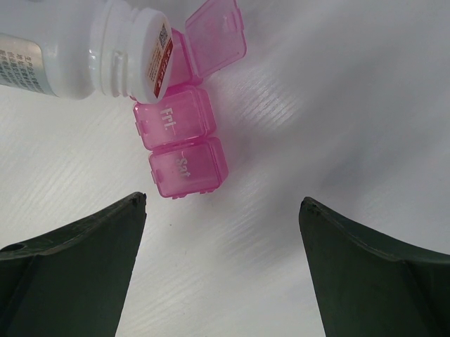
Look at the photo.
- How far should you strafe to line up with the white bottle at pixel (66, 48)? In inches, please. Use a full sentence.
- Compared with the fingertips, the white bottle at pixel (66, 48) sits off to the side by 2.1 inches to the left.
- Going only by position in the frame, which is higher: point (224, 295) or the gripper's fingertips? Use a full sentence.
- In the frame, the gripper's fingertips appear higher than point (224, 295).
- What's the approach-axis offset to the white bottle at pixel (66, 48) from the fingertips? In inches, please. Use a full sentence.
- Along the tool axis, the white bottle at pixel (66, 48) sits beyond the tool tip by 0.4 inches.
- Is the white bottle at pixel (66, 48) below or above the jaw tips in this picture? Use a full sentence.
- The white bottle at pixel (66, 48) appears above the jaw tips in the picture.
